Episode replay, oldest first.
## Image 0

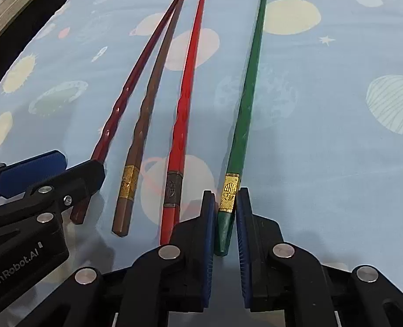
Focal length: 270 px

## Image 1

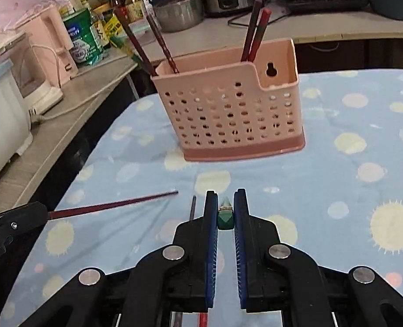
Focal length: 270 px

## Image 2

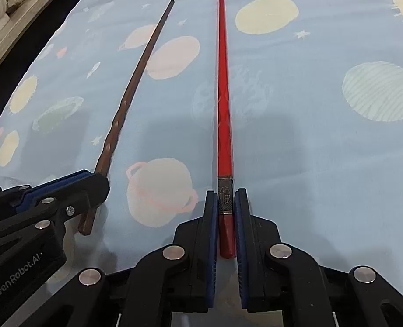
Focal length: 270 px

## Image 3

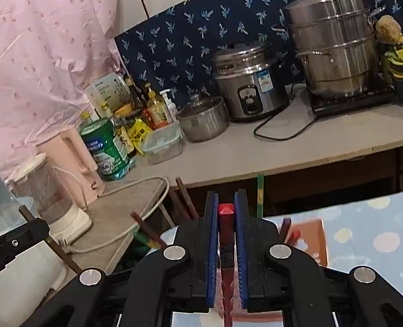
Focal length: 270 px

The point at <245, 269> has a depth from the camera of 7.9 centimeters.
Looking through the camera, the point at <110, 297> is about 7.0 centimeters away.
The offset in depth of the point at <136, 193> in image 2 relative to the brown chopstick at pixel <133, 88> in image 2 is -4.5 centimeters.
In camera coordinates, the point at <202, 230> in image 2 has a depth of 9.4 centimeters.
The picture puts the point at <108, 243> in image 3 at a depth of 58.7 centimeters.
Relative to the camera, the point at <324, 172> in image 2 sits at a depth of 12.0 centimeters.
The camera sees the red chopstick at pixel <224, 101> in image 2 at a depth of 15.8 centimeters.
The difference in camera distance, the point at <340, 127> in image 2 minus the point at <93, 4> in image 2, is -23.8 centimeters.
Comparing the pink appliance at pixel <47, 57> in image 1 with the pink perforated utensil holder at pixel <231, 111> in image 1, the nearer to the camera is the pink perforated utensil holder.
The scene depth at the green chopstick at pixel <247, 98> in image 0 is 15.5 centimeters.
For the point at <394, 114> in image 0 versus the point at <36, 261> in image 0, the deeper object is the point at <394, 114> in image 0.
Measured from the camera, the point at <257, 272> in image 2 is 7.3 centimeters away.
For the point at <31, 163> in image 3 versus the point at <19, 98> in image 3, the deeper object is the point at <19, 98> in image 3.
